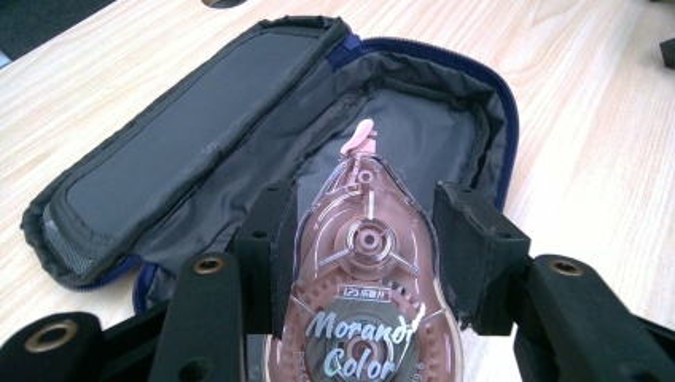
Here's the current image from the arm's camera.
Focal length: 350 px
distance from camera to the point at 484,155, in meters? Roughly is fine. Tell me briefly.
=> It's about 0.19 metres away.
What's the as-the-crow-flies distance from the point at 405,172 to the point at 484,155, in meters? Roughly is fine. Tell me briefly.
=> ~0.05 metres
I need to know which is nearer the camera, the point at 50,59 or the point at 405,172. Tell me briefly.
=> The point at 405,172 is nearer the lens.
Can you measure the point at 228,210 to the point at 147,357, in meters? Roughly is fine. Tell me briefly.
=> Estimated: 0.14 metres.
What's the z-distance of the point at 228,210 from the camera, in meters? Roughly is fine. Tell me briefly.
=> 0.19 metres, roughly.
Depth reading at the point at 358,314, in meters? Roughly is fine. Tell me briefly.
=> It's about 0.08 metres away.
